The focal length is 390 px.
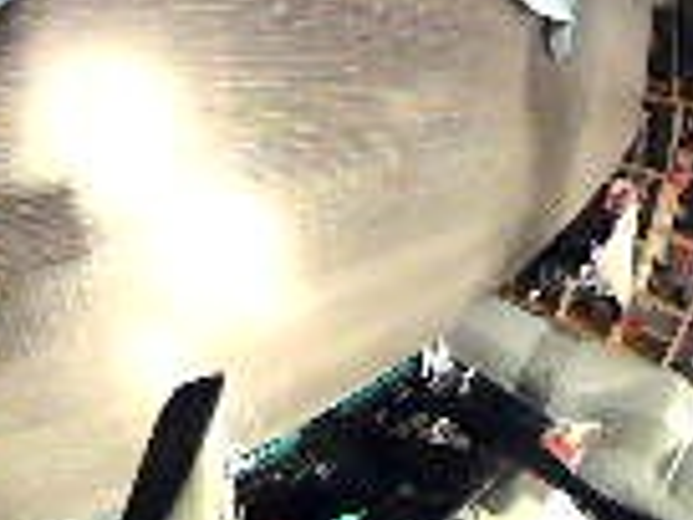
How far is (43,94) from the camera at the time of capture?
7.9 cm

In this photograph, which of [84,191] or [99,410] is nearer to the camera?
[84,191]

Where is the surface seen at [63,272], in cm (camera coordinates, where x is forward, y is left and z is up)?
(10.5, 9.1, -0.7)

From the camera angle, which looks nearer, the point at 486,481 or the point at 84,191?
the point at 84,191

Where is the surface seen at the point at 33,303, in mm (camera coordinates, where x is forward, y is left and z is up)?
(102, 102, -18)

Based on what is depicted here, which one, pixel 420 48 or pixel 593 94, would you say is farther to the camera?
pixel 593 94

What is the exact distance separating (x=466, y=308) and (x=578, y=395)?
18.9 centimetres

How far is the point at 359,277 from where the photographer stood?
0.209 metres

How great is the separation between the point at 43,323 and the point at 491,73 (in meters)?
0.266

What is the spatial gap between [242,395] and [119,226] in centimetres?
11.2

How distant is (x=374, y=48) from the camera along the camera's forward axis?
15.3 centimetres

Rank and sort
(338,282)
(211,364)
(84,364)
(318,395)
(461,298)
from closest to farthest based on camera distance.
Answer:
(84,364) → (211,364) → (338,282) → (318,395) → (461,298)

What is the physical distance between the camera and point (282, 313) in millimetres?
181

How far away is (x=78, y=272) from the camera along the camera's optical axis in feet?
0.357

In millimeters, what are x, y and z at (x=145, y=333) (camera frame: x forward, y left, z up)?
(136, 76, -31)

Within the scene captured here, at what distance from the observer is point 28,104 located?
0.254 ft

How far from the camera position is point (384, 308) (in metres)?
0.238

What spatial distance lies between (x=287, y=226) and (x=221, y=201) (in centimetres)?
3.5

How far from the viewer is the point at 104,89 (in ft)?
0.298

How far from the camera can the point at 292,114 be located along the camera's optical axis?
140 mm

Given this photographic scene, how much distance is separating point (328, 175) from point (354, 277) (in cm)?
6.2

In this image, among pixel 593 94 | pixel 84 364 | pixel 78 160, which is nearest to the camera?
pixel 78 160

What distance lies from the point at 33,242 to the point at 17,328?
34mm
